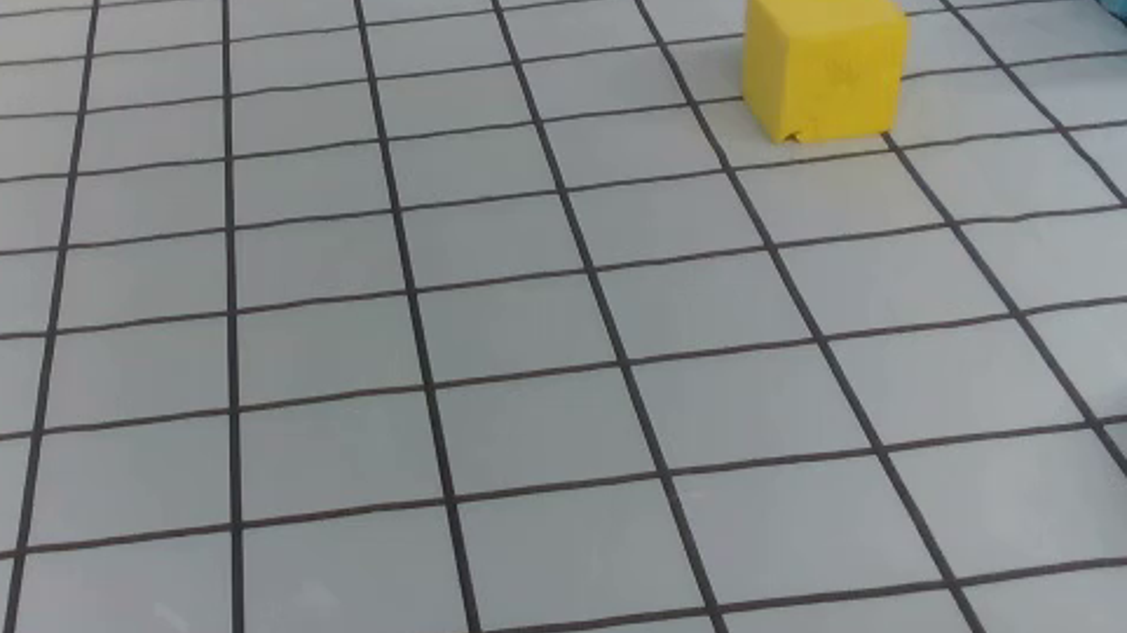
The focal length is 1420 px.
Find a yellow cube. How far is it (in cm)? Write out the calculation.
Position in the image: (823, 57)
Edges: (743, 57), (905, 57)
Size in pixels = 905 − 743 = 162 px
Actual size ≈ 4.8 cm
Distance = focal length × actual size / size in pixels = 1420 × 4.8 / 162 = 42.1 cm
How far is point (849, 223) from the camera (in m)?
0.401
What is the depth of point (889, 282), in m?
0.379
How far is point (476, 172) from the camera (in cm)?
43.7
